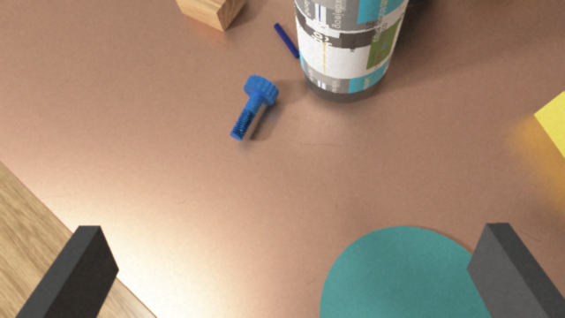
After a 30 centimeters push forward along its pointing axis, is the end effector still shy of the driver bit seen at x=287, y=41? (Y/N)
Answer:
N
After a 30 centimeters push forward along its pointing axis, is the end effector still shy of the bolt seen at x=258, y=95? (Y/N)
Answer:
N
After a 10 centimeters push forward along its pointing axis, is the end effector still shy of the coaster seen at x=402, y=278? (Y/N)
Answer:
N
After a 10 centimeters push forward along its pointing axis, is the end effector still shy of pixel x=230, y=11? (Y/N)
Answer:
Y
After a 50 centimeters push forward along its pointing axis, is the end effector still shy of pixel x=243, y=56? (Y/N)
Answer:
N
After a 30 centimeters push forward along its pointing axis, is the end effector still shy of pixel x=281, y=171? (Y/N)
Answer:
N
